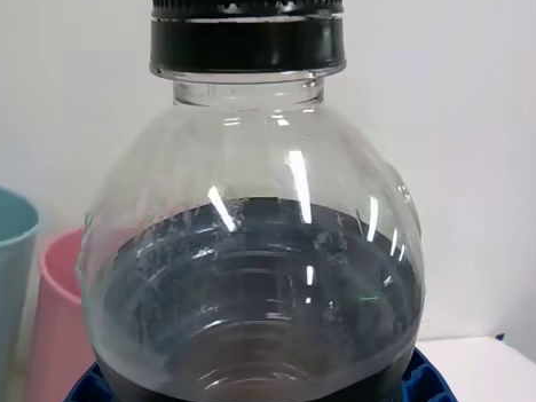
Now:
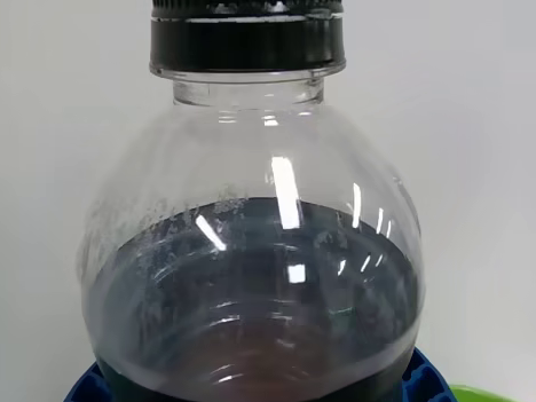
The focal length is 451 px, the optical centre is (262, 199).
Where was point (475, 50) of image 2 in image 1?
[368, 40]
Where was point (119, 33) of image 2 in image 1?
out of view
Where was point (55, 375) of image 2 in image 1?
[60, 180]
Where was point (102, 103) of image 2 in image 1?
[126, 12]
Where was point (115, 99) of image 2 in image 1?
[134, 11]
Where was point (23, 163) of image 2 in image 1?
[73, 35]
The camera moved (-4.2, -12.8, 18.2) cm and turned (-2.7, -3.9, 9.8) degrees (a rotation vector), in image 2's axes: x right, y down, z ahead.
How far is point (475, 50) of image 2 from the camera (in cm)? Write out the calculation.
Match in image 1: (368, 40)
Lens distortion: small
With the camera's turn undone = (368, 40) rotated by (2.7, 3.9, -9.8) degrees = (371, -6)
Shift in x = 371 - 475 = -104 px
Pixels from centre = 371 - 262 = 109 px
Depth = (focal length × move right - pixels from centre × move ahead) / shift = (451 × (-4.2) - 109 × 18.2) / (-104) = (-1894.2 - 1983.8) / (-104) = -3878 / (-104) = 37.3 cm
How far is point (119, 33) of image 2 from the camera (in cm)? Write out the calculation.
Match in image 1: out of view, so can't triangulate
Depth by eye ≈ 26.3 cm
